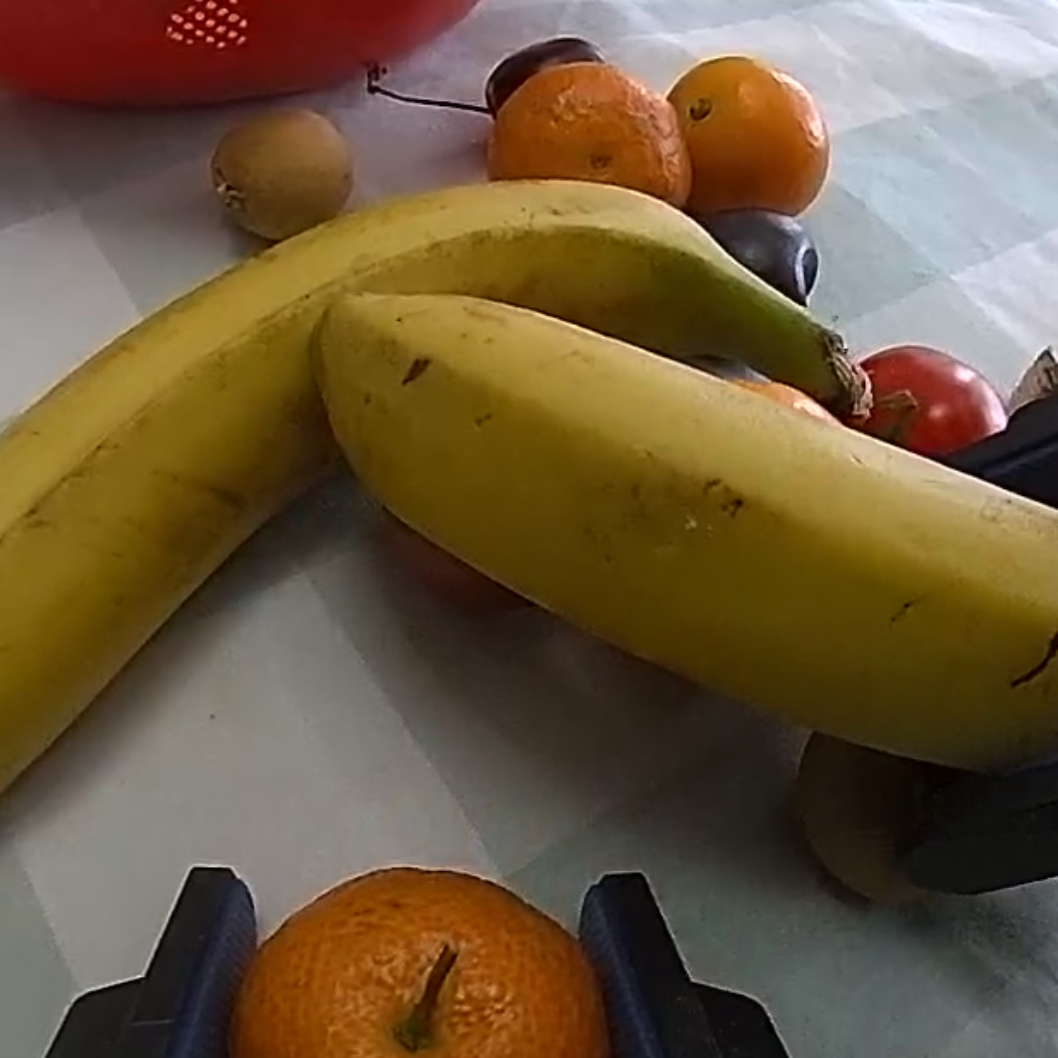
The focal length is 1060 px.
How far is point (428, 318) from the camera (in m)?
0.11
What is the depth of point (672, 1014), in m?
0.09
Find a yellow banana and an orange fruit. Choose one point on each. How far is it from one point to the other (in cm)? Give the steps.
Yellow banana: at (790, 564), depth ≈ 9.2 cm
Orange fruit: at (419, 1027), depth ≈ 9.2 cm
Difference in the image plane ≈ 5.4 cm
Depth difference = 9.2 − 9.2 = 0.0 cm
Straight-line distance = √(difference in the image plane² + depth difference²) = √(5.4² + 0.0²) = 5.4 cm
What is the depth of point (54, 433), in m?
0.12
